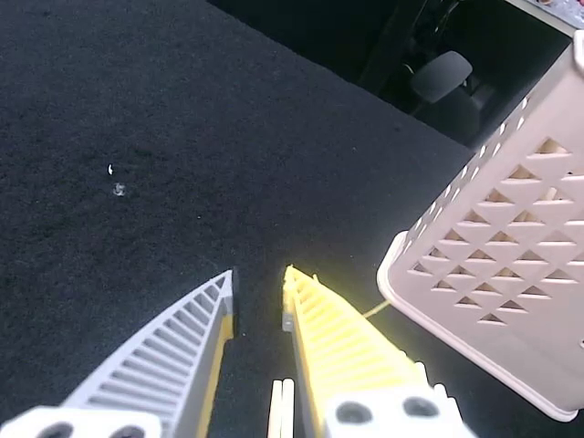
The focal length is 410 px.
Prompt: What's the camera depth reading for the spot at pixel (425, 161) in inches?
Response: 15.0 inches.

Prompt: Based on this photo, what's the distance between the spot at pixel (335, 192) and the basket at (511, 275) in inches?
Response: 5.3 inches.

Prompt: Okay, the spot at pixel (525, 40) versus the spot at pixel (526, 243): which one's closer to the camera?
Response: The spot at pixel (526, 243).

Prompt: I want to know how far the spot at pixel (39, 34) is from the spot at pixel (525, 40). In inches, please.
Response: 38.1 inches.

